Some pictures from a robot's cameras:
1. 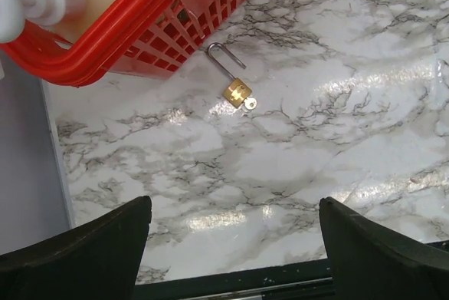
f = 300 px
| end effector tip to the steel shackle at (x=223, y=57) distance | 289 mm |
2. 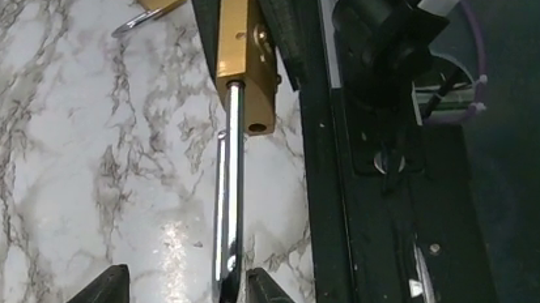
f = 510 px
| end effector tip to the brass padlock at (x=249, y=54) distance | 65 mm |
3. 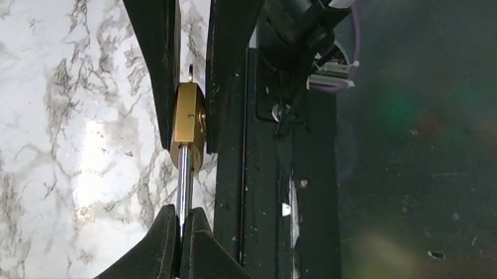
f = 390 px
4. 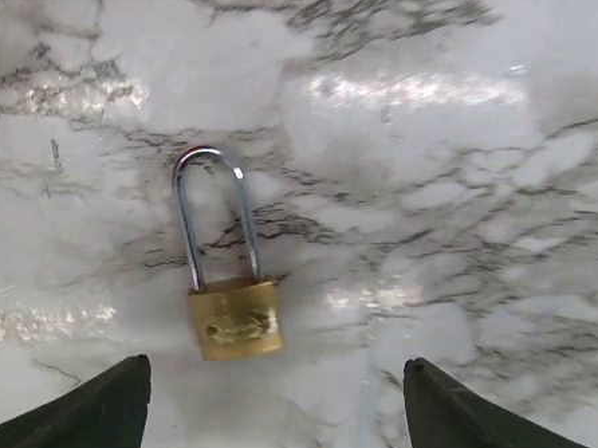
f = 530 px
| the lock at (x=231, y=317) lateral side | Left |
